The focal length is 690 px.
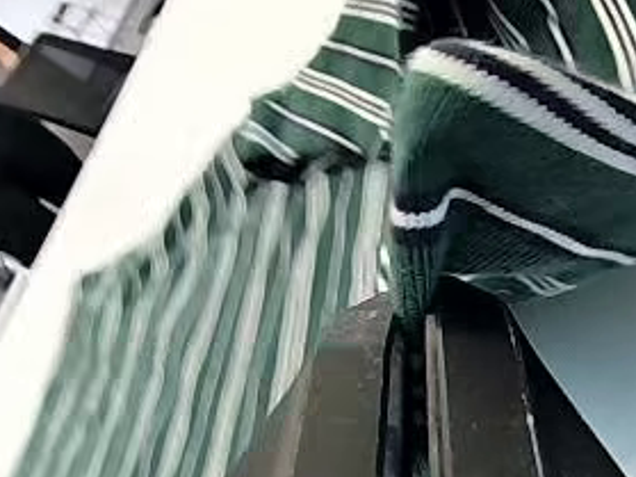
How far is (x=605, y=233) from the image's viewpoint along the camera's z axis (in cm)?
8.1

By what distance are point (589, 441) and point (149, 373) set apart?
28.7 centimetres

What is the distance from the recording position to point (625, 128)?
0.069 metres

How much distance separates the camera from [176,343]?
32.1cm

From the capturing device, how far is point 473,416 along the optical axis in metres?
0.062

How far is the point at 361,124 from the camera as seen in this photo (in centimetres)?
28.8

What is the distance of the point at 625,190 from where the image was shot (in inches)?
2.90

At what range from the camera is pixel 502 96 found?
0.066 meters

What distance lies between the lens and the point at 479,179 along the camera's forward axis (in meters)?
0.074

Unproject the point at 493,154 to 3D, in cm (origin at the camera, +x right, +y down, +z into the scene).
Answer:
(1.8, -0.9, 7.1)

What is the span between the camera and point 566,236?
3.18 inches

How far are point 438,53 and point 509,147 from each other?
0.012 meters

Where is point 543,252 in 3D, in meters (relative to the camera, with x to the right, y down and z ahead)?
(0.028, 0.002, 0.084)

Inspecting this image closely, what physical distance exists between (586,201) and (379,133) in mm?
204

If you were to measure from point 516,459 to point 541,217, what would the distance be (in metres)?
0.030

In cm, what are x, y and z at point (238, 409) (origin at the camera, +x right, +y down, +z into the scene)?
(-2.8, 6.2, 25.0)
